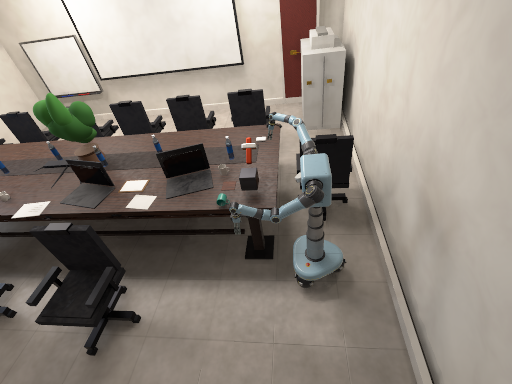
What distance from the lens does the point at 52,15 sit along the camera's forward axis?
542.1 centimetres

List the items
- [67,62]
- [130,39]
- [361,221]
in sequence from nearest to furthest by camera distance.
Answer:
[361,221], [130,39], [67,62]

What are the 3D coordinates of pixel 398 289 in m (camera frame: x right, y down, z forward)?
(1.277, 0.874, 2.426)

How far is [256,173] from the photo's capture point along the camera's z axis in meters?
2.53

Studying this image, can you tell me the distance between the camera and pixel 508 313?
125.0cm

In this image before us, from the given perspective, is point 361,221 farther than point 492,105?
Yes

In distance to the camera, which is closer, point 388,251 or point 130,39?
point 388,251

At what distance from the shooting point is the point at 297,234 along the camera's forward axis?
321.1cm

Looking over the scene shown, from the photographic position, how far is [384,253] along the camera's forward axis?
2.72 m

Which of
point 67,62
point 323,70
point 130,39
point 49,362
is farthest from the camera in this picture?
point 67,62

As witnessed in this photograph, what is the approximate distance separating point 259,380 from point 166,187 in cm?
199.2

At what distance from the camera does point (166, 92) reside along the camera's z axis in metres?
6.26

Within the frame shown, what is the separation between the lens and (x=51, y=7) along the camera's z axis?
5.33 metres

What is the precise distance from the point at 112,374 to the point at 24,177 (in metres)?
2.76

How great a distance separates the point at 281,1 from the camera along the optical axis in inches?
189.40

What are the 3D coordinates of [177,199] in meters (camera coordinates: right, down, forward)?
(-0.802, 0.077, 2.763)

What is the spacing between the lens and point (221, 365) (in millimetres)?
2269

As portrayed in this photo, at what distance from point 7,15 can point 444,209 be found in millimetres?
8187

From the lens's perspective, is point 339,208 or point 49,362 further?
point 339,208

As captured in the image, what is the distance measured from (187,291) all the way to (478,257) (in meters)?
2.46

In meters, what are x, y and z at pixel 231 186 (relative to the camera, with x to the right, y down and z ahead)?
(-0.253, -0.057, 2.795)

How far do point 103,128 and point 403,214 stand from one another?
4697 millimetres

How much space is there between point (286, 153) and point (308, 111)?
91.8 centimetres
